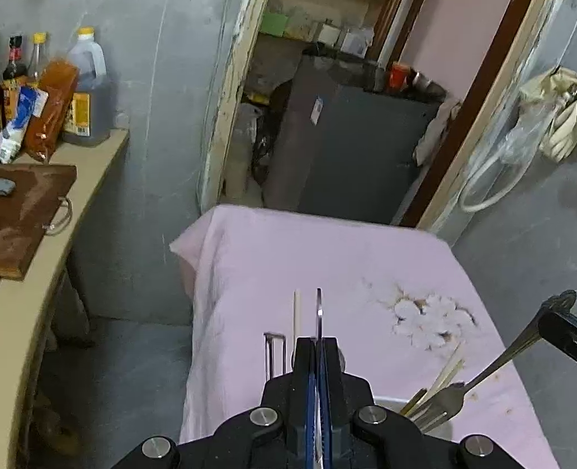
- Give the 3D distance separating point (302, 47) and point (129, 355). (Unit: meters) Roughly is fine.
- They're about 1.8m apart.
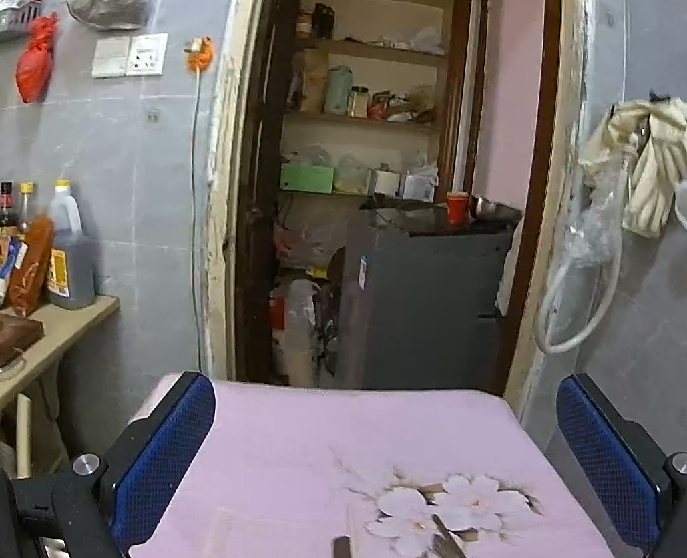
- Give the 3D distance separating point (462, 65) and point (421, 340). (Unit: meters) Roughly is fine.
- They're about 1.4m apart.
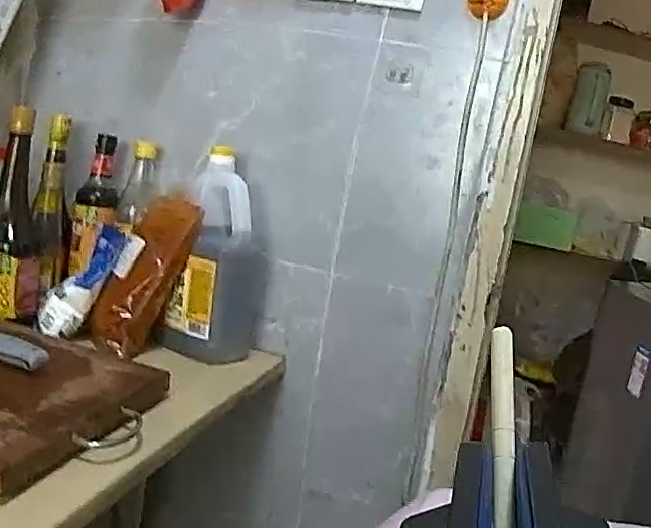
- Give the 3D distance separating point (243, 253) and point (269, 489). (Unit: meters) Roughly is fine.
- They're about 0.3m apart.
